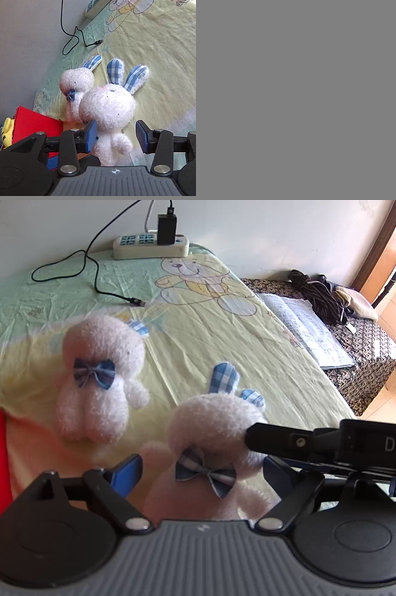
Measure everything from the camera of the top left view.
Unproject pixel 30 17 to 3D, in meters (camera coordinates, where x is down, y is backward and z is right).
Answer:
(-0.336, -0.580, -0.303)

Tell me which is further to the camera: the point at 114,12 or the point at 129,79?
the point at 114,12

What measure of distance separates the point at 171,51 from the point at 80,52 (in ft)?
1.178

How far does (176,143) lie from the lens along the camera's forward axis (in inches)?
3.30

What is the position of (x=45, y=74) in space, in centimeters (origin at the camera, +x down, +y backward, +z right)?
(-12.1, -81.2, -28.5)

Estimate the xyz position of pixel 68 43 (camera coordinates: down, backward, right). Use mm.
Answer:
(-244, -682, -137)

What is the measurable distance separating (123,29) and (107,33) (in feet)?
0.243

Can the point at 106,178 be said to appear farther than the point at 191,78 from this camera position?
No

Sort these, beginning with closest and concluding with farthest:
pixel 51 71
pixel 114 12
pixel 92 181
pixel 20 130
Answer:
pixel 92 181, pixel 20 130, pixel 114 12, pixel 51 71

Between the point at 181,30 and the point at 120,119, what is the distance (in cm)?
15.9

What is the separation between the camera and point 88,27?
1.786 feet

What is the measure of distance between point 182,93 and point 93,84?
0.652 ft

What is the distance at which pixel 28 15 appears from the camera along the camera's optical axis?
1.881 ft

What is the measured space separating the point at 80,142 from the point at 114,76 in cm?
16.2

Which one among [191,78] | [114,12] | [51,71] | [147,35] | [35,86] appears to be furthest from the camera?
[35,86]

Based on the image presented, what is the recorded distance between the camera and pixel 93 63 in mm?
360

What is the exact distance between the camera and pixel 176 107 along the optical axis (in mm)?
175

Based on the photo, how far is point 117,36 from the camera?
0.350m

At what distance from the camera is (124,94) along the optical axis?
204 millimetres

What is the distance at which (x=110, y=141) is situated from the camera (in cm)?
20.6

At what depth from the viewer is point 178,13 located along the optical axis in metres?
0.215

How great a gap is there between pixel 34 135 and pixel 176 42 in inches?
8.61

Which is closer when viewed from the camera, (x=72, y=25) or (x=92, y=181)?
(x=92, y=181)
